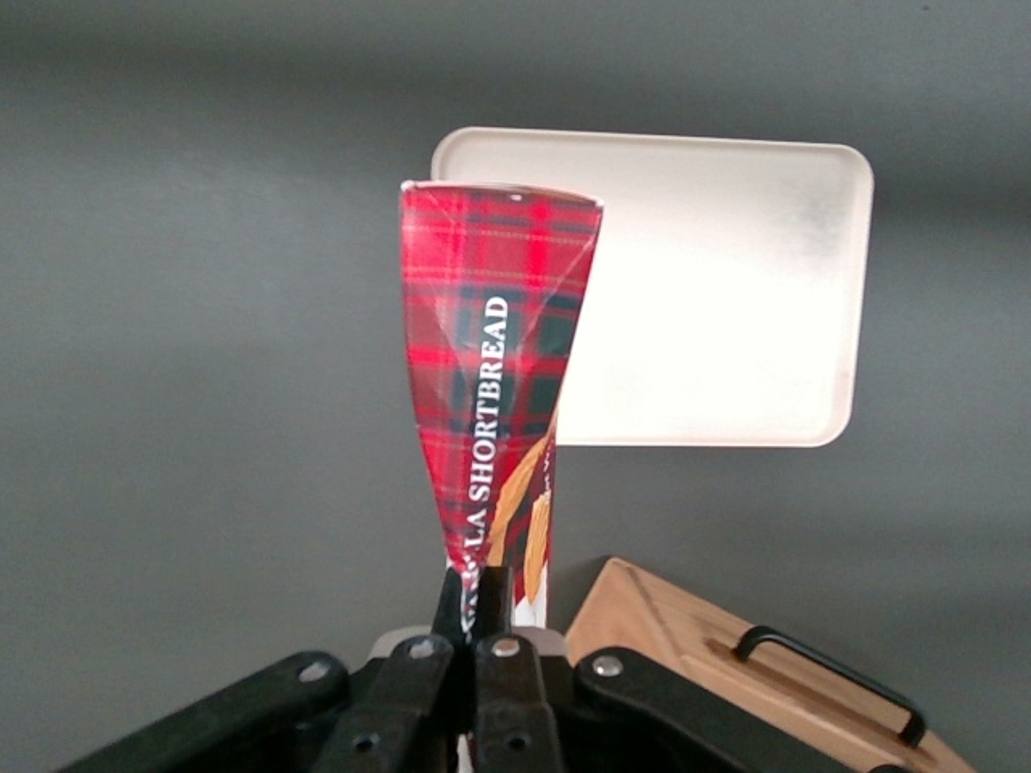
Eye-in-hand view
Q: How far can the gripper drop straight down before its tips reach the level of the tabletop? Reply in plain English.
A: The tool tip's height over the tabletop is 39.0 cm.
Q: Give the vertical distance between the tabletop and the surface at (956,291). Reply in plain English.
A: Relative to the tabletop, the height of the surface at (956,291) is 0.0 cm.
